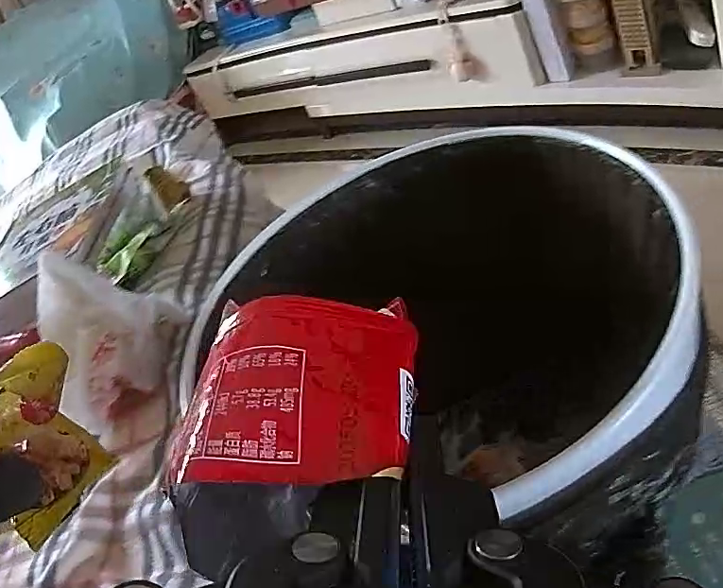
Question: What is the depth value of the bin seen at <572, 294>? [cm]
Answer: approximately 28.6 cm

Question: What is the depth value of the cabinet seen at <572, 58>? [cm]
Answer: approximately 101.3 cm

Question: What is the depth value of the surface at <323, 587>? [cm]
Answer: approximately 7.6 cm

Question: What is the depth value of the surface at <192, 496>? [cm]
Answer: approximately 10.6 cm

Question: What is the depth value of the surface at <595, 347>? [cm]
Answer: approximately 28.7 cm

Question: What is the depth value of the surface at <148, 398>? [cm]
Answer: approximately 26.7 cm

